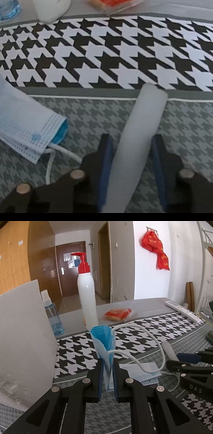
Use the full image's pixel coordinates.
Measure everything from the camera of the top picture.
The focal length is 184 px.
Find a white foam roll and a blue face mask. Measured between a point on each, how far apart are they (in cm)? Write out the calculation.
White foam roll: pixel (142, 145), depth ≈ 11.9 cm
Blue face mask: pixel (11, 115), depth ≈ 12.5 cm
Gap across the image ≈ 10.6 cm
Depth gap = 12.5 − 11.9 = 0.6 cm
Distance = √(gap across the image² + depth gap²) = √(10.6² + 0.6²) = 10.6 cm
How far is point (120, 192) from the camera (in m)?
0.102
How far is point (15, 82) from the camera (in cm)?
16.3
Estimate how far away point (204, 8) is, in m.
0.248
